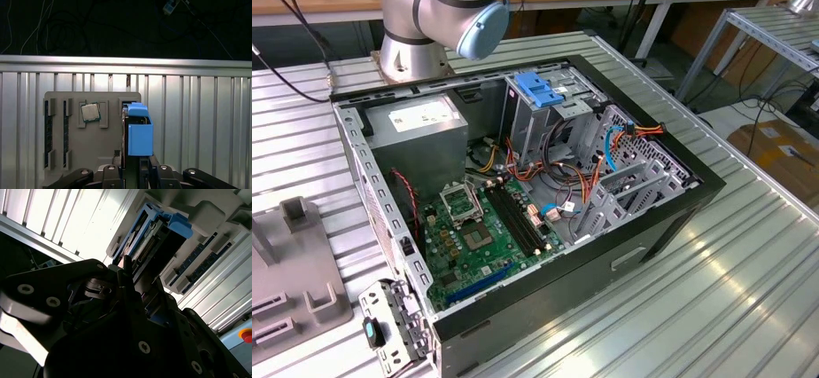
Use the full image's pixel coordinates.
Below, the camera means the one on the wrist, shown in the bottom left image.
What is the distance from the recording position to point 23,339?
0.07 meters

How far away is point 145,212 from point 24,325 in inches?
7.56

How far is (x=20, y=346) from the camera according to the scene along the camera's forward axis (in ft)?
0.26

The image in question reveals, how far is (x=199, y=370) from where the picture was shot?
0.07 metres

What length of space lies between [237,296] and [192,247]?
0.613 feet

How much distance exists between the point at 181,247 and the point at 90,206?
198mm

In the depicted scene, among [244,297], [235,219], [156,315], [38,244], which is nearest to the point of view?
[156,315]

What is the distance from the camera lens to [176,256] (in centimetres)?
33.1

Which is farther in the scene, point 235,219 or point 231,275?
point 231,275

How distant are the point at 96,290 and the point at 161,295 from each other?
0.05 meters

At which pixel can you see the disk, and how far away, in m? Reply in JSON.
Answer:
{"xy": [157, 236], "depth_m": 0.132}

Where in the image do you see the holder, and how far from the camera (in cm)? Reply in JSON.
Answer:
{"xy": [208, 209], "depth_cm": 15.9}

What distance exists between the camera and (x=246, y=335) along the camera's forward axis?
0.38 m

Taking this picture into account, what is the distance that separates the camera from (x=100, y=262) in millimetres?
118

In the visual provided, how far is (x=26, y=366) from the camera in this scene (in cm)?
153.2

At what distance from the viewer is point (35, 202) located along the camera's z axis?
0.30 meters

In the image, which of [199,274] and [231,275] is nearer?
[199,274]

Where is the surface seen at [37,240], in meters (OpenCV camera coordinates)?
(-0.193, -0.092, 0.337)

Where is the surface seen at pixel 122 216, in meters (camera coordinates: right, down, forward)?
(-0.006, -0.129, 0.304)
